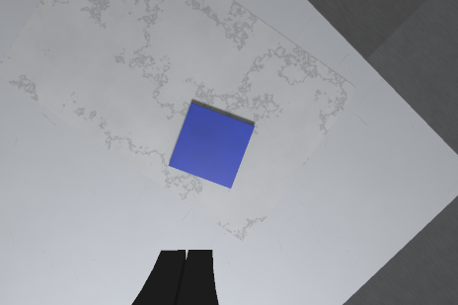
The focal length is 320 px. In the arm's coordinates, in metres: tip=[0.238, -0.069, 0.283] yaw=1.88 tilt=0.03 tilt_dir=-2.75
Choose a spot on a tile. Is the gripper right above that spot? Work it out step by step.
Tile: pixel (211, 145)
Going straight down, the gripper lands at: (212, 144)
Offset right in the picture ≈ 0.000 m
Offset up in the picture ≈ -0.001 m
Picture right, in the arm's axes = (cos(yaw), sin(yaw)) = (cos(1.88), sin(1.88)) = (-0.304, 0.953)
Picture up, in the arm's axes = (-sin(yaw), cos(yaw)) = (-0.953, -0.304)
Move = offset right * picture right + offset up * picture up = 0.000 * (-0.304, 0.953) + (-0.001) * (-0.953, -0.304) = (0.001, 0.000) m
New position = tip + move = (0.238, -0.069) + (0.001, 0.000) = (0.239, -0.069) m
Distance to move = sqrt(0.001^2 + 0.000^2) = 0.001 m
Lined up (within 0.02 m)? 0.001 < 0.02, so yes
